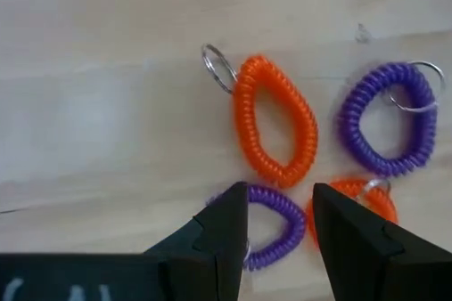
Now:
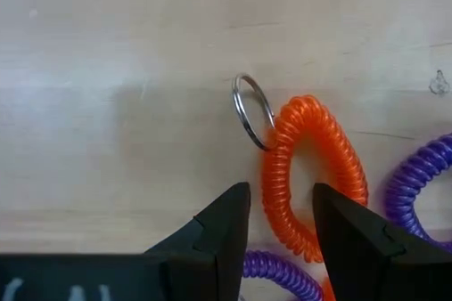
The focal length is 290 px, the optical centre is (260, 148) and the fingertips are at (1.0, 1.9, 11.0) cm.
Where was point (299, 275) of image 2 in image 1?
[283, 200]
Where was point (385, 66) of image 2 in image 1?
[319, 25]
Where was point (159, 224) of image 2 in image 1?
[164, 176]
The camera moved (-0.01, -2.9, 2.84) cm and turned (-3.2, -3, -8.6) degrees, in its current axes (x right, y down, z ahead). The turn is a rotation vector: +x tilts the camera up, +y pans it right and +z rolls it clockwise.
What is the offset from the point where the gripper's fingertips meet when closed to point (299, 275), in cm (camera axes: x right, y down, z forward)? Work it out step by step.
Same point in image 1: (283, 200)
Lens distortion: small
With the camera's turn undone = (283, 200) rotated by (3.2, 3, 8.6) degrees = (291, 188)
Shift in y = 188 - 275 = -87 px
Pixels from centre = 188 - 148 = 40 px
Depth = (focal length · move down - pixels from centre · move ahead) / shift = (290 · (-2.9) - 40 · 2.84) / (-87) = (-841 - 113.6) / (-87) = -954.6 / (-87) = 11.0 cm
Right of the camera = (x - centre x) · depth / focal length = (299 - 260) · 11.0 / 290 = 1.5 cm
Down from the camera = (y - centre y) · depth / focal length = (275 - 148) · 11.0 / 290 = 4.8 cm
From the fingertips = (right, down, depth) - fingertips = (1.5, 4.8, 11.0) - (1.0, 1.9, 11.0) = (0.5, 2.9, 0.0) cm
Is that point where the fingertips would close? no
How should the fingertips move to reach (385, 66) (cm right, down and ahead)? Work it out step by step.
Same point in image 1: (319, 25)
Lens distortion: small
With the camera's turn undone = (319, 25) rotated by (3.2, 3, 8.6) degrees = (356, 15)
Shift in y = 15 - 66 = -51 px
Pixels from centre = 15 - 148 = -133 px
Depth = (focal length · move down - pixels from centre · move ahead) / shift = (290 · (-2.9) - (-133) · 2.84) / (-51) = (-841 - (-377.72)) / (-51) = -463.28 / (-51) = 9.1 cm
Right of the camera = (x - centre x) · depth / focal length = (385 - 260) · 9.1 / 290 = 3.9 cm
Down from the camera = (y - centre y) · depth / focal length = (66 - 148) · 9.1 / 290 = -2.6 cm
From the fingertips = (right, down, depth) - fingertips = (3.9, -2.6, 9.1) - (1.0, 1.9, 11.0) = (2.9, -4.5, -1.9) cm
Is that point where the fingertips would close? no
